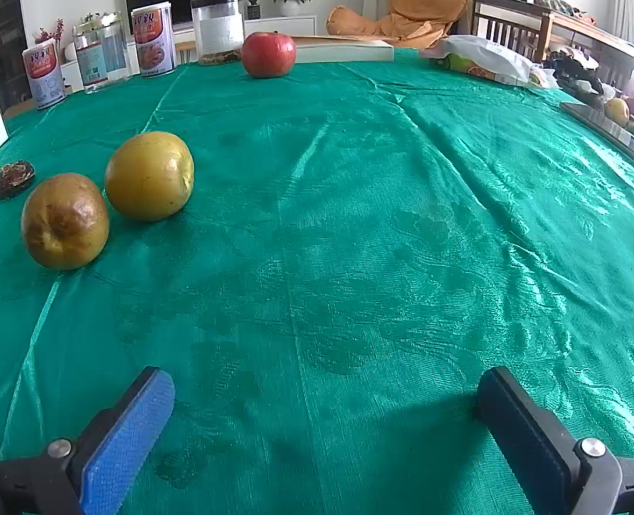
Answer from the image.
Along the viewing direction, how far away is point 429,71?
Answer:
Approximately 16.8 inches.
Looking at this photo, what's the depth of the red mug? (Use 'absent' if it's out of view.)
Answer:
absent
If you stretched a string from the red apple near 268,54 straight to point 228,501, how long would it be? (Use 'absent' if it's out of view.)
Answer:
About 16.3 inches.
